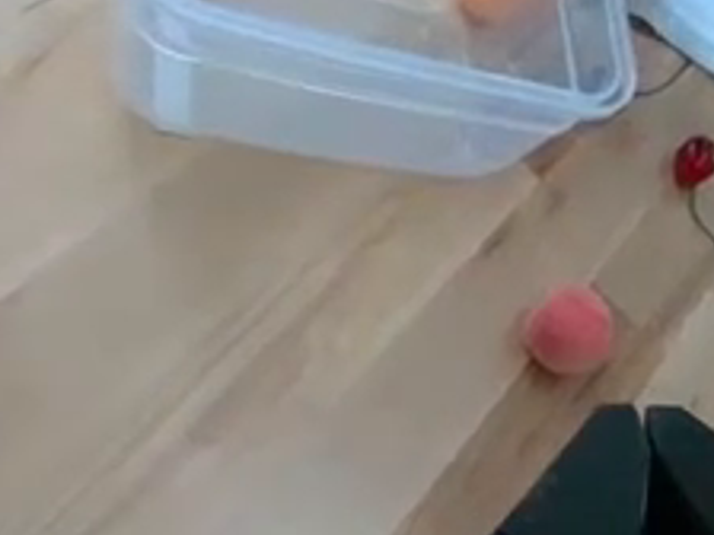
1. So how far away from us is the spot at pixel <173, 259> in this picture? (in cm) Digits only.
35.1
2. what is distance of the spot at pixel <278, 291> to the camera
(in cm) Digits only.
36.1
3. Looking at this photo, is the spot at pixel <454, 189> or the spot at pixel <415, 520> farther from where the picture was taken?
spot at pixel <454, 189>
4. Compare the depth of the spot at pixel <326, 14> and the spot at pixel <116, 173>. Which is farther?
spot at pixel <326, 14>
5. Find the depth of the spot at pixel <384, 167>. (in cm) Digits only.
39.8
6. Determine the distance from the spot at pixel <116, 173> to the spot at pixel <278, 291>. (in cm) Digits only.
6.4
7. What's the straight distance from the spot at pixel <384, 167> over to the spot at pixel <454, 189>? (in cm) Digits only.
3.1
8. Judging from the image, how far is the spot at pixel <415, 520> from the spot at pixel <326, 14>? (in cm) Digits only.
20.0
